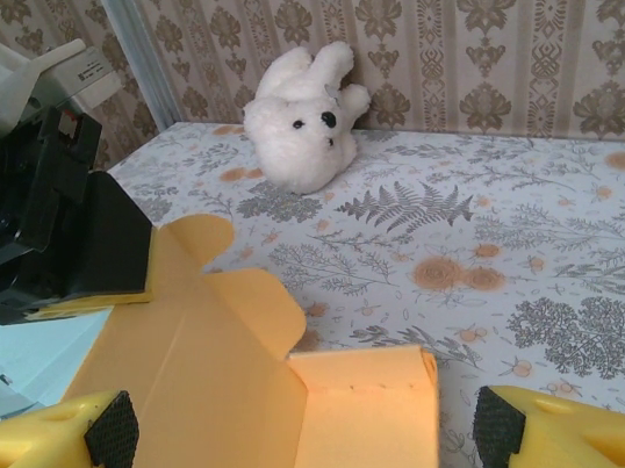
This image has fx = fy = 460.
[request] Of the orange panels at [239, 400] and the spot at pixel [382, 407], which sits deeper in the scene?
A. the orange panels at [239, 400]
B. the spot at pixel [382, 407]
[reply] B
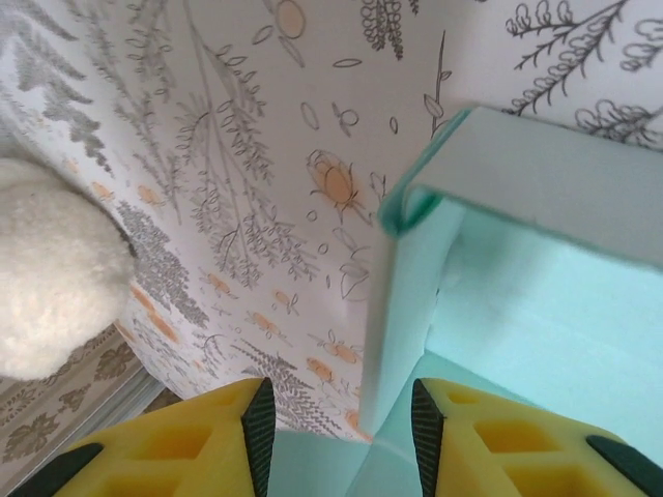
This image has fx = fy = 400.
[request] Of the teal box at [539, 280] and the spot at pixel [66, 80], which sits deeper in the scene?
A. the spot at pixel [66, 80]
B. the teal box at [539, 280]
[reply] A
